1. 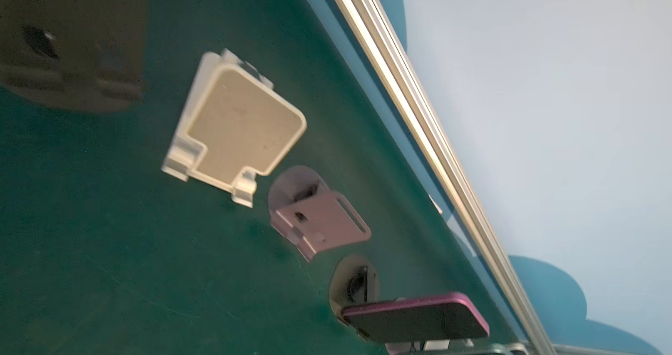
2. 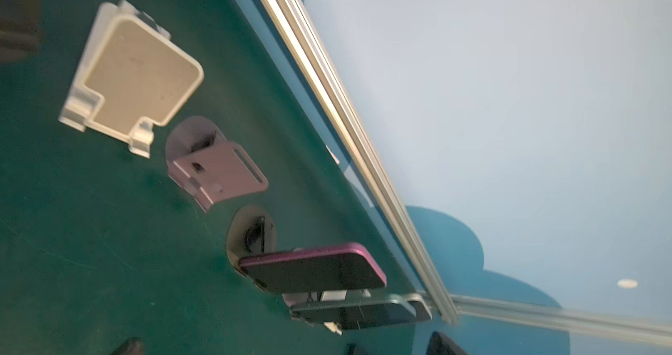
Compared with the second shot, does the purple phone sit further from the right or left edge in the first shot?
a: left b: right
a
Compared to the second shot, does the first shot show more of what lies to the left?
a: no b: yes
b
